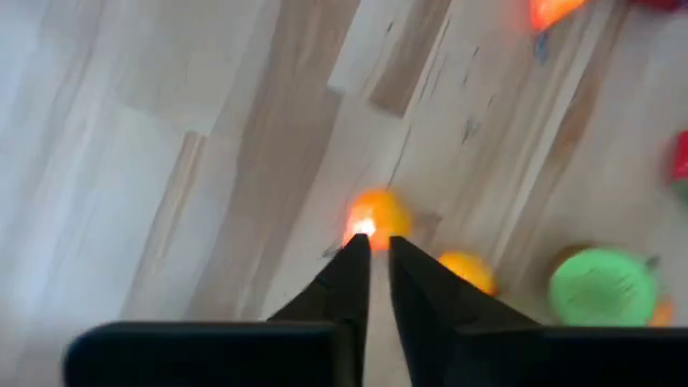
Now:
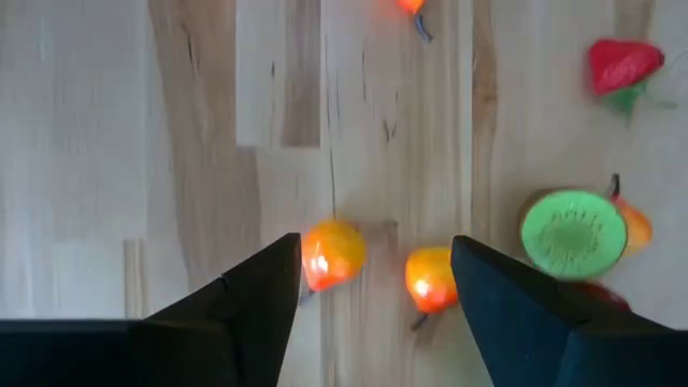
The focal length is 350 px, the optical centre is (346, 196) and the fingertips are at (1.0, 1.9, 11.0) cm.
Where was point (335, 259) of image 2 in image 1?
[382, 227]
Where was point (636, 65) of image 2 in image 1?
out of view
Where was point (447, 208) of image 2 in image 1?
[492, 223]
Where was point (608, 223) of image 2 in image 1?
[640, 297]
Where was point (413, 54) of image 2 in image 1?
[522, 68]
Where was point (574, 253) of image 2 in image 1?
[595, 311]
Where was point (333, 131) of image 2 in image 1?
[421, 108]
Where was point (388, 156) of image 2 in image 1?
[459, 153]
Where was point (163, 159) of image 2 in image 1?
[255, 70]
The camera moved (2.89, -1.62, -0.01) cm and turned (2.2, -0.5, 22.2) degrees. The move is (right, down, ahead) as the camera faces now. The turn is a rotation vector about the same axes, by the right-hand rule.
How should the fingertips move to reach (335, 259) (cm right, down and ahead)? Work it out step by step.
In image 1: (382, 227)
Lens distortion: small
With the camera's turn undone = (382, 227) rotated by (-2.2, 0.5, -22.2) degrees = (397, 224)
Disparity in x = 397 - 335 = 62 px
Pixels from centre = 397 - 346 = 51 px
Depth = (focal length * move right - pixels from centre * move ahead) / disparity = (350 * 2.89 - 51 * (-0.01)) / 62 = (1011.5 - (-0.51)) / 62 = 1012.01 / 62 = 16.3 cm
Right of the camera = (x - centre x) * depth / focal length = (335 - 346) * 16.3 / 350 = -0.5 cm
Down from the camera = (y - centre y) * depth / focal length = (259 - 196) * 16.3 / 350 = 2.9 cm
From the fingertips = (right, down, depth) - fingertips = (-0.5, 2.9, 16.3) - (1.0, 1.9, 11.0) = (-1.5, 1.0, 5.3) cm
If I closed now, would that point be between the fingertips? no
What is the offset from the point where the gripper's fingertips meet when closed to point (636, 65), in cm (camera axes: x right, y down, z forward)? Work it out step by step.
In image 1: out of view, so can't triangulate
Depth: about 18.6 cm
Right of the camera: about 15.7 cm
Down from the camera: about -7.1 cm
From the fingertips = (right, down, depth) - fingertips = (15.7, -7.1, 18.6) - (1.0, 1.9, 11.0) = (14.7, -9.0, 7.6) cm
If I closed now, would that point be between the fingertips? no
